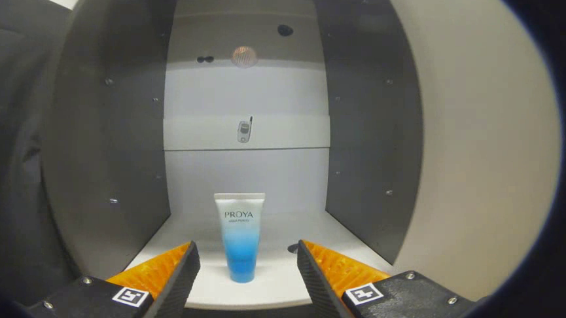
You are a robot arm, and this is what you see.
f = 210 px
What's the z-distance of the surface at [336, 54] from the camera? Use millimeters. 354 millimeters.
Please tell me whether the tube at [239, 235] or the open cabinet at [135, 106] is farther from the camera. The open cabinet.
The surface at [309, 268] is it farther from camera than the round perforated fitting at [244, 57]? Nope.
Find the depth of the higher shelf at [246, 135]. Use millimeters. 390 millimeters.
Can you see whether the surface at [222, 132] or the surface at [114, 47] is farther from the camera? The surface at [222, 132].
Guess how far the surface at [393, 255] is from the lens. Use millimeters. 222 millimeters.
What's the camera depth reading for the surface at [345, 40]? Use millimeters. 311 millimeters.
